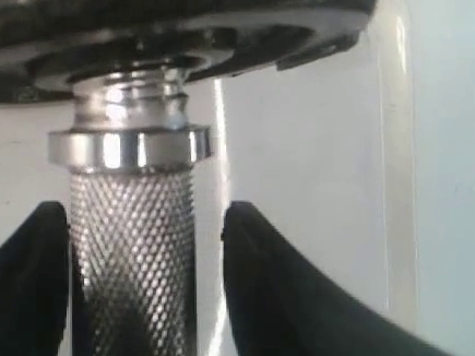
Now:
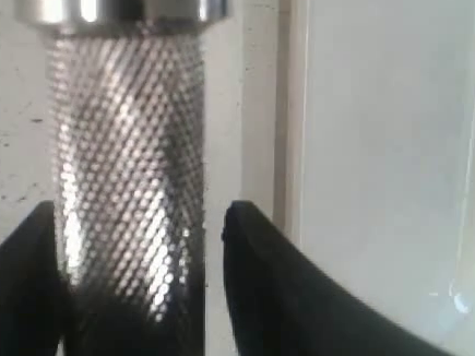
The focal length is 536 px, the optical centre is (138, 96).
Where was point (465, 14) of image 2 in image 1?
[360, 140]
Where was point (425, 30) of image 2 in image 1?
[316, 157]
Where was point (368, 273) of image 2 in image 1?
out of view
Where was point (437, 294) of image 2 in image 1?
out of view
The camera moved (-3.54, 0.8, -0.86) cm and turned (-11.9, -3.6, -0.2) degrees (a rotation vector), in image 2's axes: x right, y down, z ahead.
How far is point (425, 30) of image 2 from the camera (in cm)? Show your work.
Same point in image 1: (316, 157)
Lens distortion: small
With the camera's turn undone = (316, 157) rotated by (11.9, 3.6, 0.2) degrees = (354, 46)
Disparity in x = 354 - 425 = -71 px
Pixels from centre = 354 - 138 = 216 px
Depth = (focal length * move right - pixels from centre * move ahead) / disparity = (536 * (-3.54) - 216 * (-0.86)) / (-71) = (-1897.44 - (-185.76)) / (-71) = -1711.68 / (-71) = 24.1 cm
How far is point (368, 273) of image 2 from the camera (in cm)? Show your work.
Same point in image 1: out of view, so can't triangulate
Depth by eye: about 24.1 cm
